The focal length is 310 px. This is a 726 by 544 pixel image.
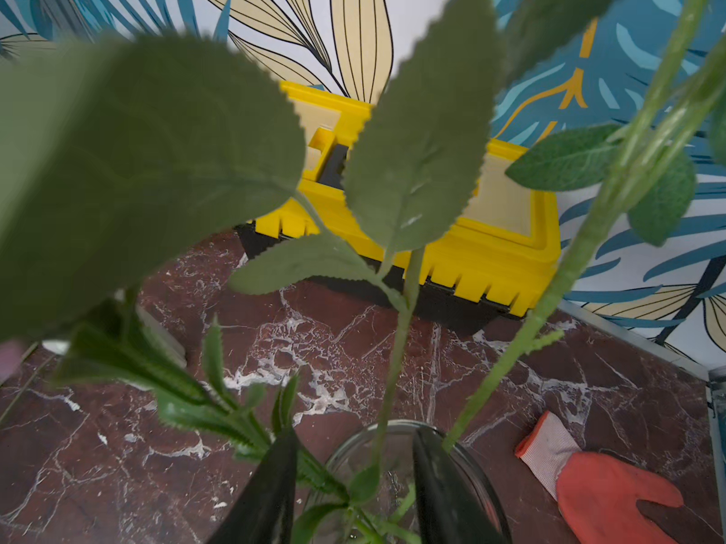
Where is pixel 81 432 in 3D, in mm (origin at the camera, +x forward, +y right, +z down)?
(318, -301, 160)

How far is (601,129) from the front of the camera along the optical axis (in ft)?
0.289

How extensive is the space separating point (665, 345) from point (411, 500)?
53.0 centimetres

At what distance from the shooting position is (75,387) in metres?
0.337

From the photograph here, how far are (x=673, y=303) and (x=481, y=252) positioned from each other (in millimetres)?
349

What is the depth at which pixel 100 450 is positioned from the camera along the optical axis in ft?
1.028

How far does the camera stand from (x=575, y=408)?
0.401 meters

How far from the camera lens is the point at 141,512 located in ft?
0.968

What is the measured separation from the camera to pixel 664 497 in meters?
0.356

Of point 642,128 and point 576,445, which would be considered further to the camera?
point 576,445

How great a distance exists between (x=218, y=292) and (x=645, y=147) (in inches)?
17.00

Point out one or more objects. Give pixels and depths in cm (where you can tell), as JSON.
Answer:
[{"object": "yellow toolbox", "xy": [491, 263], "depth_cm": 28.2}, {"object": "orange glove", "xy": [609, 489], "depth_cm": 35.1}, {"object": "blurred leaf", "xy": [80, 179]}, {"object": "glass vase", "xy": [468, 471]}]

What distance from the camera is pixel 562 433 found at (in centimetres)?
37.5

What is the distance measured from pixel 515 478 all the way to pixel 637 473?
0.143 meters

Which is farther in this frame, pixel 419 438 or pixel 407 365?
pixel 407 365

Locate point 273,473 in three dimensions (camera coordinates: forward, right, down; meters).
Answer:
(0.073, -0.021, 0.045)

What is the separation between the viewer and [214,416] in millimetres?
97
